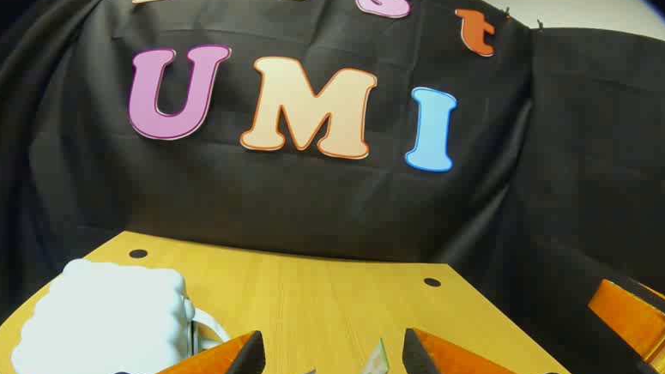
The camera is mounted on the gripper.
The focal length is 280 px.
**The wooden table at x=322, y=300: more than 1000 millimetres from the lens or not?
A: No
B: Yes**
A

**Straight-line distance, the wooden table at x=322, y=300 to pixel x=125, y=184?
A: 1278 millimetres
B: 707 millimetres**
B

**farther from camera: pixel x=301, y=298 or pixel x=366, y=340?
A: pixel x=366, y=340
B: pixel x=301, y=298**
B

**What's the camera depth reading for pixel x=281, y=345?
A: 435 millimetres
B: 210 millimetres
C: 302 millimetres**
A

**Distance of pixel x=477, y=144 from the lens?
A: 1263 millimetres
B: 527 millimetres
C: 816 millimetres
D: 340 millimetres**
C

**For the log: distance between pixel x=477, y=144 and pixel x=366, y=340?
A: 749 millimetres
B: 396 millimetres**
A

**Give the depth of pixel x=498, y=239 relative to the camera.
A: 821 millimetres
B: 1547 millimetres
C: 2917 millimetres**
A

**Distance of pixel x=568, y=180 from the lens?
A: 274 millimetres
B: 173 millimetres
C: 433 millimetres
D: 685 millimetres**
D

